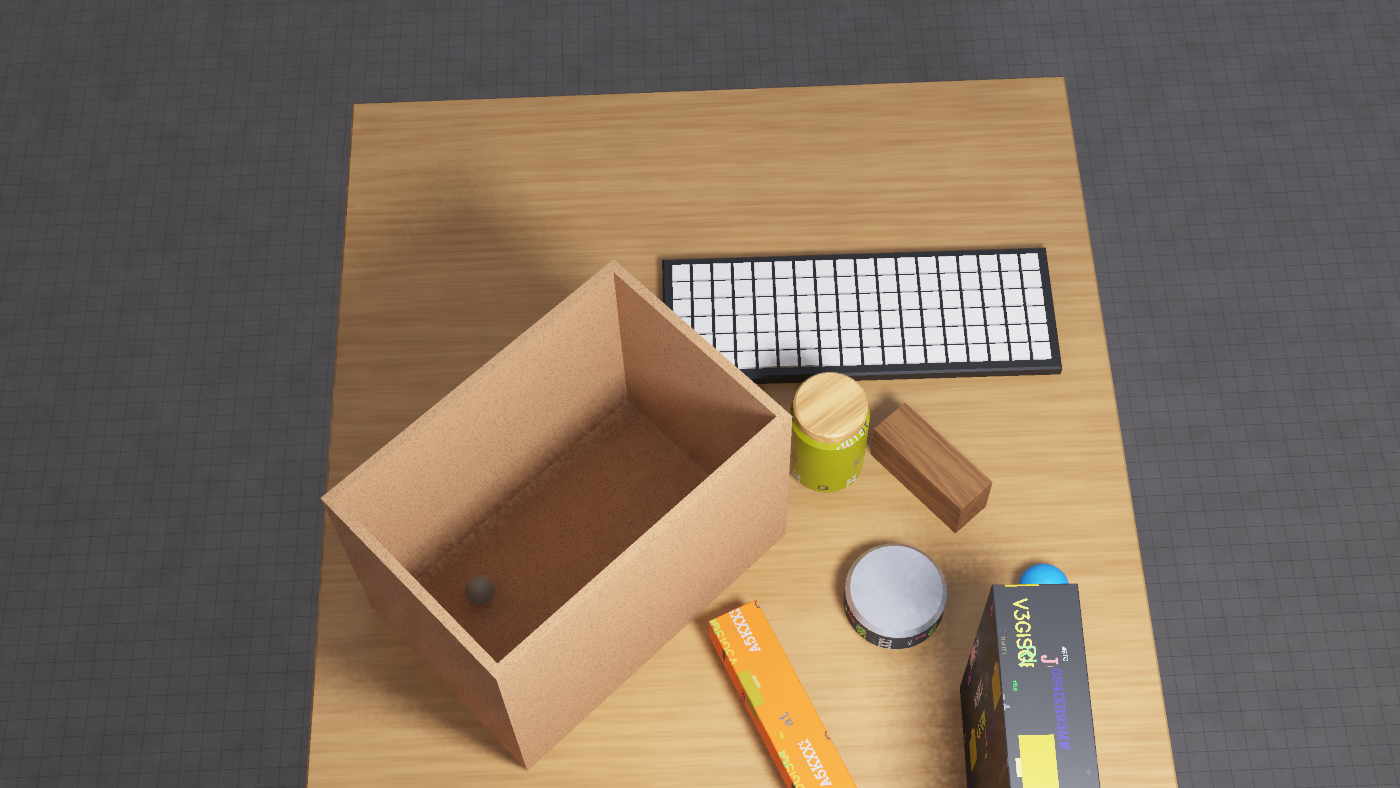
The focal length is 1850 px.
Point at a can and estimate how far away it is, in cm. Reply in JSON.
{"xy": [895, 596], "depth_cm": 153.5}
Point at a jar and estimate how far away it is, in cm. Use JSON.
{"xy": [828, 432], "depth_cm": 152.7}
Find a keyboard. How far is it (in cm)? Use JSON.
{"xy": [873, 313], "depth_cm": 168.6}
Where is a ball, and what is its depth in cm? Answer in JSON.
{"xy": [480, 590], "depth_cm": 155.3}
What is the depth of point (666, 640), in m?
1.550
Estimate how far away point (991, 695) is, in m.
1.348
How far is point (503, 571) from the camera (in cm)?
158.7
